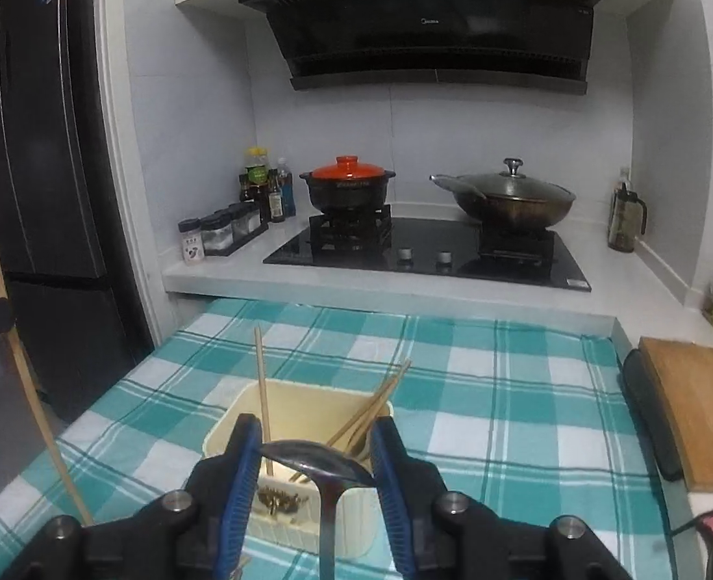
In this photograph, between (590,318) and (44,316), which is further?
(44,316)

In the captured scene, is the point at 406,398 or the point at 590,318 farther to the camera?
the point at 590,318

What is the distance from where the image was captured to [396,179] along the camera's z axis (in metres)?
1.251

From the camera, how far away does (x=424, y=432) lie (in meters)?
0.500

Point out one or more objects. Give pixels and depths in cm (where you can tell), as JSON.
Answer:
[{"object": "holder", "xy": [308, 409], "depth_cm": 41.2}, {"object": "dark fridge", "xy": [29, 162], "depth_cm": 84.2}, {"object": "metal spoon", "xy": [328, 474], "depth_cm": 11.0}, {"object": "wooden cutting board", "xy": [711, 415]}, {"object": "red-lidded pot", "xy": [350, 188], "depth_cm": 95.2}, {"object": "teal checked cloth", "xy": [503, 389], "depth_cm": 56.8}]

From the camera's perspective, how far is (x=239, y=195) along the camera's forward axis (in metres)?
1.230

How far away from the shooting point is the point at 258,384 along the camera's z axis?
0.415 metres

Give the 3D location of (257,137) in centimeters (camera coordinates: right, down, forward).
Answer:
(-33.7, -54.2, 130.8)

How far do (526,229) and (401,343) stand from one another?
0.420 metres

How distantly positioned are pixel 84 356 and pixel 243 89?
105.1cm

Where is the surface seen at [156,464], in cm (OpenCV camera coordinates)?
(-26.0, 22.8, 44.2)

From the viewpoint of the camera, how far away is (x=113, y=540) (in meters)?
0.058

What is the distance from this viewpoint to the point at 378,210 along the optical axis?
1.051 meters

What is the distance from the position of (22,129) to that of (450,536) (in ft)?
4.421

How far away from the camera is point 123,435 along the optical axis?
0.484m

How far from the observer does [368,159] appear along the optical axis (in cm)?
124.9

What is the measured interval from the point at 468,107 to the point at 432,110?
111mm
